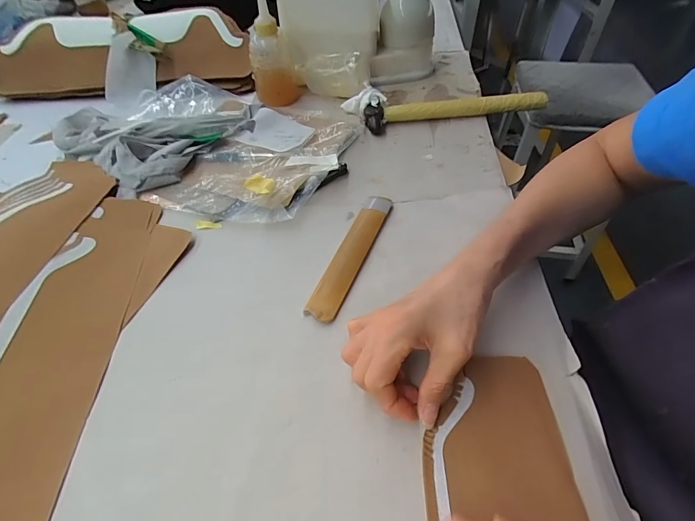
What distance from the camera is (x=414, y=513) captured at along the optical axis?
0.815ft

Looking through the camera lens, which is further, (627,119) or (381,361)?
(627,119)

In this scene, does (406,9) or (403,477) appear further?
(406,9)

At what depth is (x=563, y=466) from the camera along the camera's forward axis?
9.80 inches

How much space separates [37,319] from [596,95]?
3.975ft

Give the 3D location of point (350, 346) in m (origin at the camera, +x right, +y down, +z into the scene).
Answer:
(0.003, 0.069, 0.302)

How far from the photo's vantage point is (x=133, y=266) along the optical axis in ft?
1.31

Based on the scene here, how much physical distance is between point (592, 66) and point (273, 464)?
1.32 m

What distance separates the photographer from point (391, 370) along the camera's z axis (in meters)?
0.26

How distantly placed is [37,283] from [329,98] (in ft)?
1.51

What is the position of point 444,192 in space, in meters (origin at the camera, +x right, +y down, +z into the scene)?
(0.115, -0.080, 0.449)

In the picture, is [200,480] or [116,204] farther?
[116,204]

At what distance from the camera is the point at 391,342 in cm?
25.9

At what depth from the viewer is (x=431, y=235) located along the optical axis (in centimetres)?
40.2

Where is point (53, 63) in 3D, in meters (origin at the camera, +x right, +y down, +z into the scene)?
(-0.503, -0.337, 0.649)

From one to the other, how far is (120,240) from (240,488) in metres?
0.30

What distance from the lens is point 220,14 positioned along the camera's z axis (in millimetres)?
641

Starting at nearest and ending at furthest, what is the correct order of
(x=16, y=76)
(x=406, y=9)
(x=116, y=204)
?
(x=116, y=204)
(x=406, y=9)
(x=16, y=76)

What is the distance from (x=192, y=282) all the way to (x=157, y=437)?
0.15 metres

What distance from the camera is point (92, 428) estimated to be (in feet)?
0.90

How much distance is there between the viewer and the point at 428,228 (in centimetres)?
41.2

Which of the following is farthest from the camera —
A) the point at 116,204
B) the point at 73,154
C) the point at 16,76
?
the point at 16,76

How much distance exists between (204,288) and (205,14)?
53.3 cm
